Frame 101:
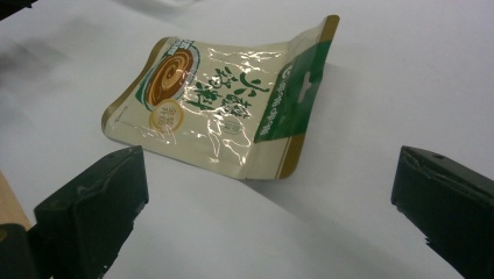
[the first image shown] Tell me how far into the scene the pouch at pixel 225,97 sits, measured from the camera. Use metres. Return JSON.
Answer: {"estimate_m": 0.197}
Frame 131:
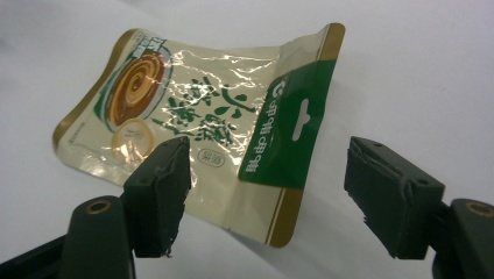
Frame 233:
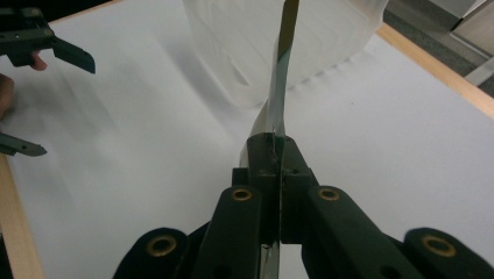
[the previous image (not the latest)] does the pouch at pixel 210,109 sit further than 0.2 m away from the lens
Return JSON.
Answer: {"estimate": false}
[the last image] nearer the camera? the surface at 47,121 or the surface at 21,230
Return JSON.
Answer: {"estimate": "surface at 21,230"}
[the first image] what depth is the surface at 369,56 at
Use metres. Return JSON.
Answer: {"estimate_m": 0.203}
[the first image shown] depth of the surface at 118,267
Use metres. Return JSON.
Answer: {"estimate_m": 0.153}
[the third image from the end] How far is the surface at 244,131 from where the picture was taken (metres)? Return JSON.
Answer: {"estimate_m": 0.182}
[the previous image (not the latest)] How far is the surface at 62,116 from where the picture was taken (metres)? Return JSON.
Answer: {"estimate_m": 0.193}
